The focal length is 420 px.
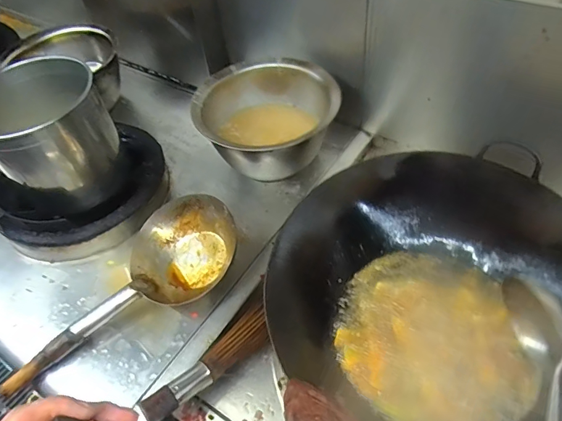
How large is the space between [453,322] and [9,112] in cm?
91.4

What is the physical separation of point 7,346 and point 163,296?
286mm

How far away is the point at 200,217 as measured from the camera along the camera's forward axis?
0.809 m

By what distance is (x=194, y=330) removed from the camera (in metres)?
0.710

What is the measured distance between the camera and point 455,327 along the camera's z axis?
64.6 centimetres

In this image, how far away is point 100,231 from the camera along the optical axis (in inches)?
32.27

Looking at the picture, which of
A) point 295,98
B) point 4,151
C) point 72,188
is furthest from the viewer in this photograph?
point 295,98

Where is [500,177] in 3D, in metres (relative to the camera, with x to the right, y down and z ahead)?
(0.363, -0.054, 0.690)

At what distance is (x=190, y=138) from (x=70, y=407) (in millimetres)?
877

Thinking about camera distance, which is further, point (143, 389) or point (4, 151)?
point (4, 151)

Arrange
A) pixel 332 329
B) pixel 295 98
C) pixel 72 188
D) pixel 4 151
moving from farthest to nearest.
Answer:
pixel 295 98, pixel 72 188, pixel 4 151, pixel 332 329

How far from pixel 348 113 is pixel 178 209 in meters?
0.453

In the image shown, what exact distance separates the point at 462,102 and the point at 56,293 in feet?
3.410

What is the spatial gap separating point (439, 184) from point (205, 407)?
53.5cm

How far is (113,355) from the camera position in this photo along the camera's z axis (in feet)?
2.275

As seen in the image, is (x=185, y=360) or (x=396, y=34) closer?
(x=185, y=360)

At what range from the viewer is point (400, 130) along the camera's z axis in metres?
1.178

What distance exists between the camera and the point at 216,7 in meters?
1.047

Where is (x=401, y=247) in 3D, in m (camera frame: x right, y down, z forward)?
(0.216, 0.066, 0.753)

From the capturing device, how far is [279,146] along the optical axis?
0.806 meters

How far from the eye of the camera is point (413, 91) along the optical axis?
3.738 ft

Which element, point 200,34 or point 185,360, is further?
point 200,34

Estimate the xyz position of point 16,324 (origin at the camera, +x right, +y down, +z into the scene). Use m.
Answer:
(-0.453, 0.196, 0.738)
